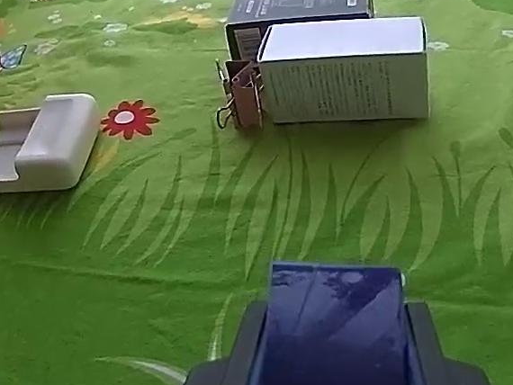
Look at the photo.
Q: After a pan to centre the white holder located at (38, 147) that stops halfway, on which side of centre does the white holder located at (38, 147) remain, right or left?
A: left
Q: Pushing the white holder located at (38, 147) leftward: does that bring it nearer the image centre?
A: no
